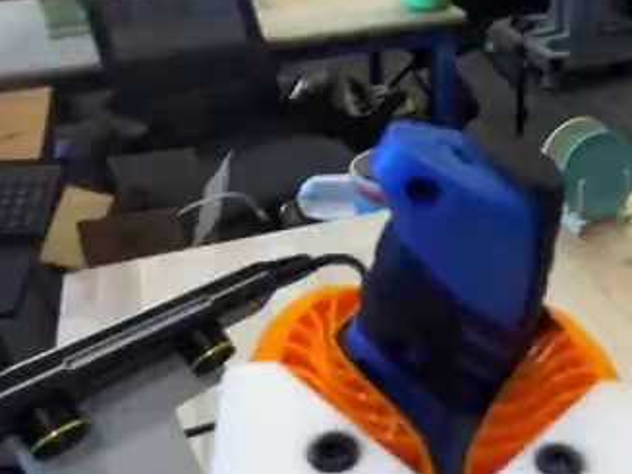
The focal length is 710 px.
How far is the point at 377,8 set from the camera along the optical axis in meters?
2.500

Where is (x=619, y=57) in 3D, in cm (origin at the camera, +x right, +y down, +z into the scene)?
(175.5, -105.4, 392.3)

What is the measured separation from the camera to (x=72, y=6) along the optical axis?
257.3cm

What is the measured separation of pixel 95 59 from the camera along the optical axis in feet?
7.453

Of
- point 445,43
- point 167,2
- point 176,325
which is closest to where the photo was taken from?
point 176,325

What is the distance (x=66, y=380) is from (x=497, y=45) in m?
4.387

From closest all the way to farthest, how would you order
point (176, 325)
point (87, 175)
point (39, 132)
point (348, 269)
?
1. point (176, 325)
2. point (348, 269)
3. point (39, 132)
4. point (87, 175)

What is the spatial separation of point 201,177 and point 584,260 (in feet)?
2.343

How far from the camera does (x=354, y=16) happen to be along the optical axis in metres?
2.418

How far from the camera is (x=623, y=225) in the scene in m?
0.874

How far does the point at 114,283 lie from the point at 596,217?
60.5 centimetres

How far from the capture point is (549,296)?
0.763m

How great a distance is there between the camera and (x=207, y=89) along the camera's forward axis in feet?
7.441

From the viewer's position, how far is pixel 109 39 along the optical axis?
213.2 centimetres

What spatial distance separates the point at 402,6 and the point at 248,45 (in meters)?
0.583

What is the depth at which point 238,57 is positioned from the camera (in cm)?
230.7

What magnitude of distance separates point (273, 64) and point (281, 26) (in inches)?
5.69

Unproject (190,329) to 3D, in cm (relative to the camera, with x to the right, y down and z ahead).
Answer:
(-4.8, 3.7, 28.8)

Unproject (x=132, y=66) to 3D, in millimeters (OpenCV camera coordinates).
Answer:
(-511, -484, 2163)

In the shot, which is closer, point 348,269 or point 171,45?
point 348,269

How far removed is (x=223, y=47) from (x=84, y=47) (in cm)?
45.9

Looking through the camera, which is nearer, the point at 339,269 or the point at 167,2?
the point at 339,269

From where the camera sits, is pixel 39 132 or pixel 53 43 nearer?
pixel 39 132
